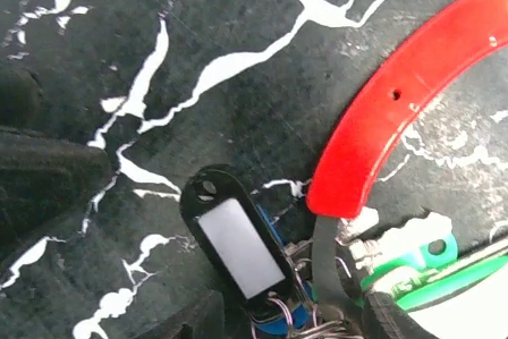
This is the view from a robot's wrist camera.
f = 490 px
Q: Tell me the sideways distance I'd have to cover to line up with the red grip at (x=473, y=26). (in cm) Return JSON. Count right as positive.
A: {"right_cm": 5.1}
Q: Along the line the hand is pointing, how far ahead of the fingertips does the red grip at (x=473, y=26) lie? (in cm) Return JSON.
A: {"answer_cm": 4.8}
